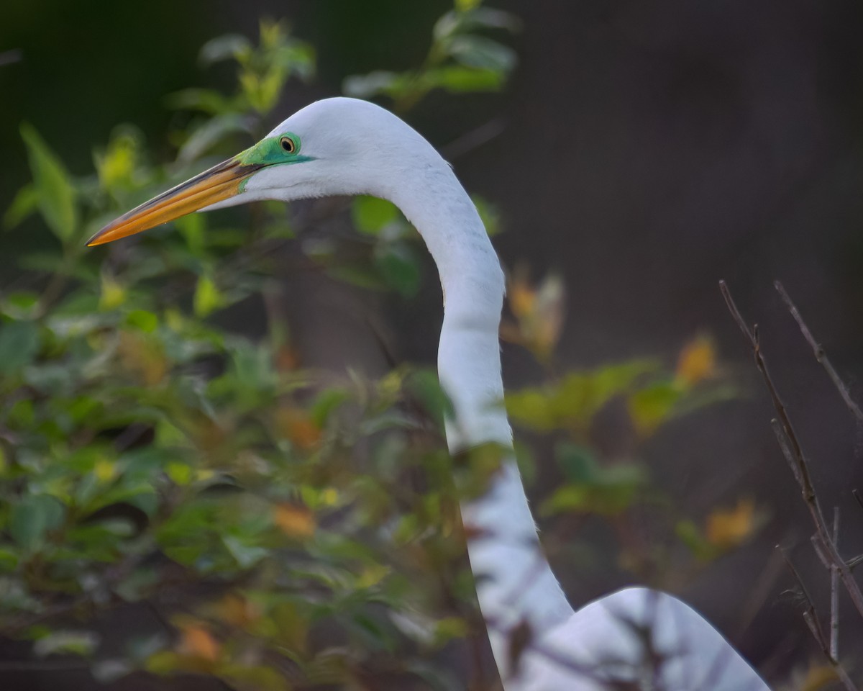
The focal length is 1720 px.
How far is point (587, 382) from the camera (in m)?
0.783
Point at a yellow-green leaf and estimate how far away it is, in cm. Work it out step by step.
Location: (51, 185)
Endpoints: (26, 122), (70, 237)
Apparent size = sqrt((70 - 26)^2 + (237 - 122)^2) = 123 px
Real size ≈ 8.6 cm
Distance = focal length * real size / apparent size = 1720 * 8.6 / 123 = 120.3 cm
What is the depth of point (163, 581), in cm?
110.8
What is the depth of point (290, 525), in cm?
89.7
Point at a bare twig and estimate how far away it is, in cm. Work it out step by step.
Location: (833, 594)
Endpoints: (833, 658), (836, 506)
Apparent size = sqrt((836 - 833)^2 + (658 - 506)^2) = 152 px
Real size ≈ 7.5 cm
Distance = focal length * real size / apparent size = 1720 * 7.5 / 152 = 84.9 cm
